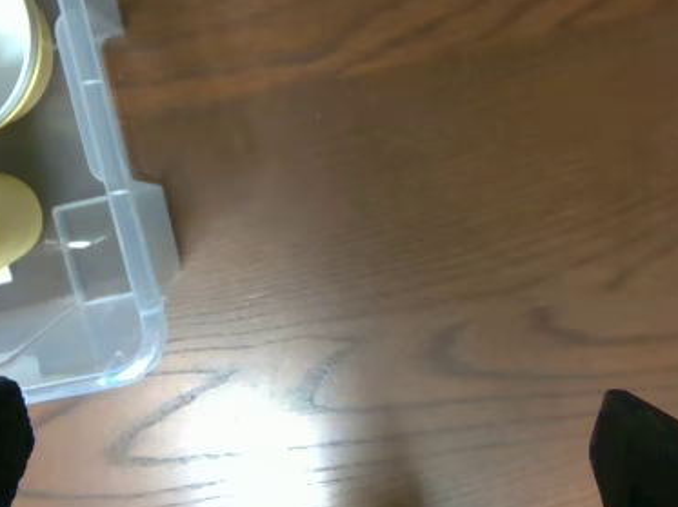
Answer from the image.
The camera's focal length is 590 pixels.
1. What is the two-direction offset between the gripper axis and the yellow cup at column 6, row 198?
176 mm left / 63 mm down
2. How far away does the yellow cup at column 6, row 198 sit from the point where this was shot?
approx. 347 mm
